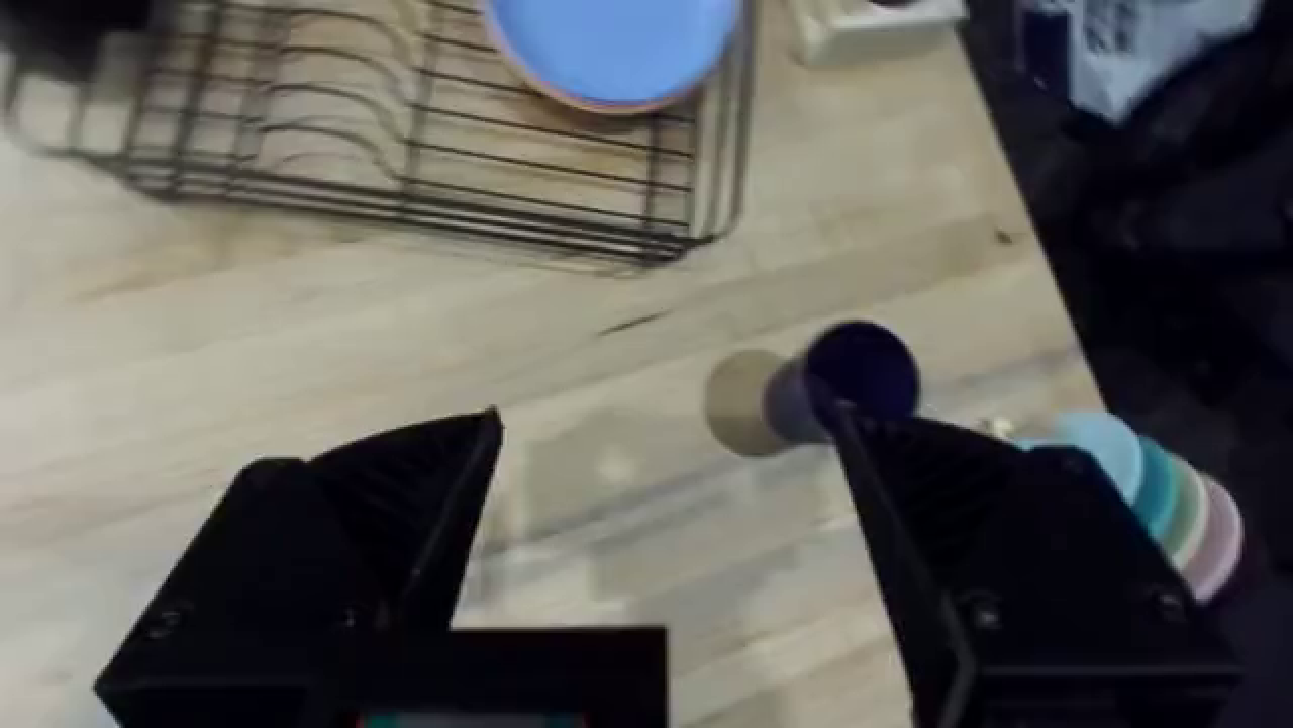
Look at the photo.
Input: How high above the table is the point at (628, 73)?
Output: 3.9 centimetres.
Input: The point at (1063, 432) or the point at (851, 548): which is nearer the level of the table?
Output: The point at (851, 548).
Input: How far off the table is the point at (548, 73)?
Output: 4.8 centimetres.
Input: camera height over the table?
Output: 50.0 centimetres.
